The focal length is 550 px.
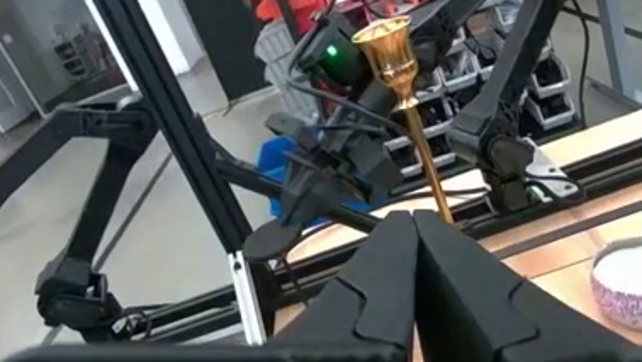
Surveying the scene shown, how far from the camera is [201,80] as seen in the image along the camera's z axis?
519.9 cm

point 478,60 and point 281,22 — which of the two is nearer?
point 478,60

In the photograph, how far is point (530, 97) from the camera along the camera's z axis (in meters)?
2.255

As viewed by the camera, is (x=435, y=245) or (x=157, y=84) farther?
(x=157, y=84)

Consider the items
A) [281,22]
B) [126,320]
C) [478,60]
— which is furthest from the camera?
[281,22]

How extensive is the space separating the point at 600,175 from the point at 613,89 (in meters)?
2.149

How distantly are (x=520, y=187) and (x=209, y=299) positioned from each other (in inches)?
18.42

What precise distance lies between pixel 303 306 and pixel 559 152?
1.486ft

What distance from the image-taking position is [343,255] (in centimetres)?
79.9

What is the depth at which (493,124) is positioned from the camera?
0.676m

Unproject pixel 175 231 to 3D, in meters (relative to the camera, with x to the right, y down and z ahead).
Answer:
(-0.819, 0.282, 3.211)

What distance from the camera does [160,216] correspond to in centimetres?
350.6

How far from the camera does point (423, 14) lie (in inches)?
24.74

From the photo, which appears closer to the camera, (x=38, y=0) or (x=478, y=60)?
(x=478, y=60)

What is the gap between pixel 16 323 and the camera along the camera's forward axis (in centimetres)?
299.6

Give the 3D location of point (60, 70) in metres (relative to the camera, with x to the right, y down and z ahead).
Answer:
(-2.448, -1.050, 5.242)

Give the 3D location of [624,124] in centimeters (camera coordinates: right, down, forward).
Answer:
(47.3, -8.7, 81.9)

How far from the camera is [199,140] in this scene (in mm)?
673

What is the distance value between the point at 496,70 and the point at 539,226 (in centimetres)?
21.3

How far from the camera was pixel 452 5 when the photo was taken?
2.048 ft

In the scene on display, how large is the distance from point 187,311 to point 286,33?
2086 millimetres

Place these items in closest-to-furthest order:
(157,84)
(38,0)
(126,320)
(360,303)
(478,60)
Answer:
(360,303), (157,84), (126,320), (478,60), (38,0)

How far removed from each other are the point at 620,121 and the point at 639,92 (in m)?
2.046
